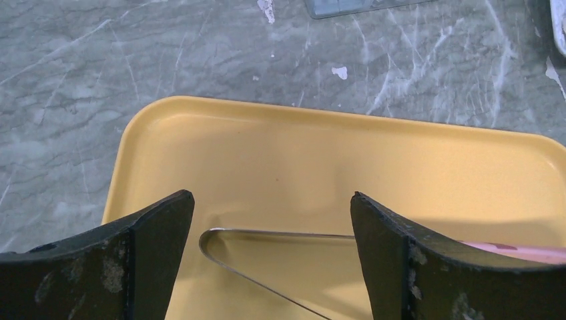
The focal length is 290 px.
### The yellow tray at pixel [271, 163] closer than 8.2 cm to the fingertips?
Yes.

